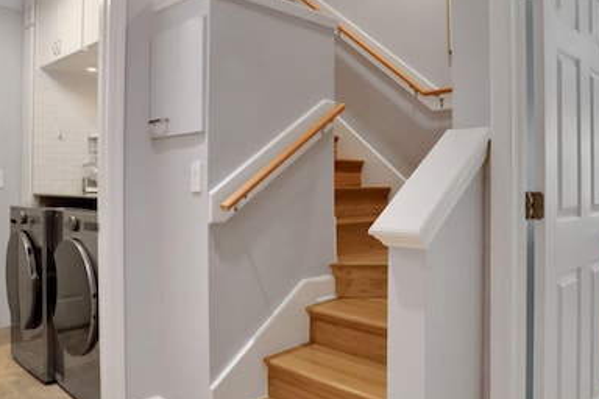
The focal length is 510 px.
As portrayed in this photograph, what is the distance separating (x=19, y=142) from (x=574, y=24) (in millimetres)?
3920

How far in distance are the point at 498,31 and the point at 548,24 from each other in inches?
7.7

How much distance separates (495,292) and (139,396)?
177 centimetres

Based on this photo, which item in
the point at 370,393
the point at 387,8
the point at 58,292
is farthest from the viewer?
the point at 387,8

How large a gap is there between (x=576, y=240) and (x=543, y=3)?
0.86m

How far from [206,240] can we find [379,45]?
86.9 inches

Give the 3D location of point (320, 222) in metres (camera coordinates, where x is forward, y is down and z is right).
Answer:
(2.64, 0.11, 0.12)

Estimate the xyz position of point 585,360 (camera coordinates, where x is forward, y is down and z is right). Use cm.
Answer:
(191, 64, 113)

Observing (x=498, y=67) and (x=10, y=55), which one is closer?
(x=498, y=67)

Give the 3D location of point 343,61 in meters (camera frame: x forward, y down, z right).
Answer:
(3.95, -1.08, 0.36)

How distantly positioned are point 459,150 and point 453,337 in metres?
0.58

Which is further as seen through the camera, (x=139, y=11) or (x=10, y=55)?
(x=10, y=55)

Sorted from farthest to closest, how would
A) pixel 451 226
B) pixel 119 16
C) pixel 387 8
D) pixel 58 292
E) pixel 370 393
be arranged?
pixel 387 8
pixel 58 292
pixel 119 16
pixel 370 393
pixel 451 226

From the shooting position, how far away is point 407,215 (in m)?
1.41

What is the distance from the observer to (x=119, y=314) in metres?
2.48

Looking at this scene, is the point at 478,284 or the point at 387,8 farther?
the point at 387,8

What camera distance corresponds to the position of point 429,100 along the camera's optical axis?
341 cm

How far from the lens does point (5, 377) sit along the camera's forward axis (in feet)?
10.9

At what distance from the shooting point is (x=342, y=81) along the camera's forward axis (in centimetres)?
397

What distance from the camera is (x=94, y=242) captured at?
2.62m

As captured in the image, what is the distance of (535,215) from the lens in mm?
1590

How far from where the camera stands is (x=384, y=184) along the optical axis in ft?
12.1

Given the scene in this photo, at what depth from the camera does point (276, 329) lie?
2.46m
